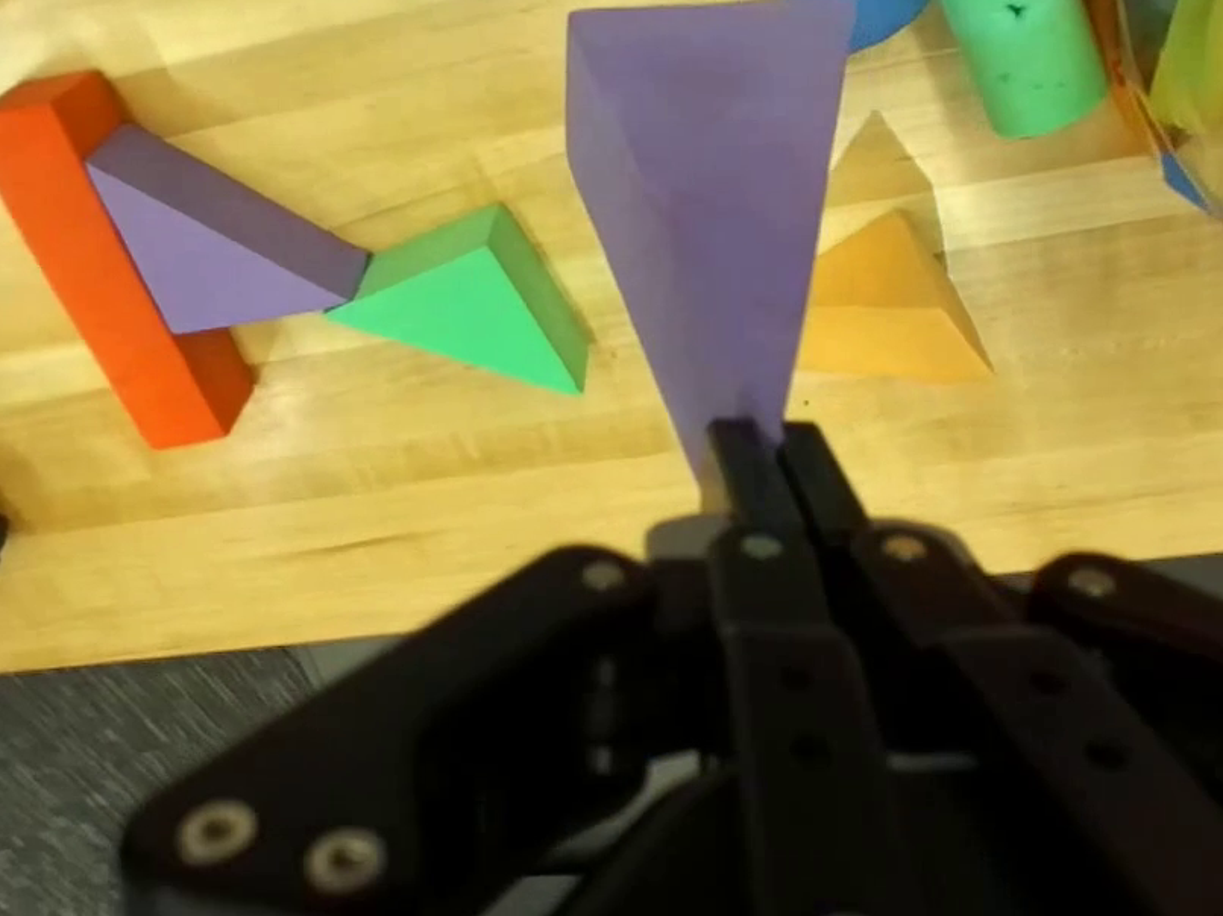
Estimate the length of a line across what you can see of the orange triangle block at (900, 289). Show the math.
Actual span ≈ 5.9 cm
Edges: (894, 377), (906, 216)
Span in the image = sqrt((906 - 894)^2 + (377 - 216)^2) = 161 px
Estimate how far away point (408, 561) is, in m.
0.539
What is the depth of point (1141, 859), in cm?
7.4
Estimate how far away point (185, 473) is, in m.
0.518
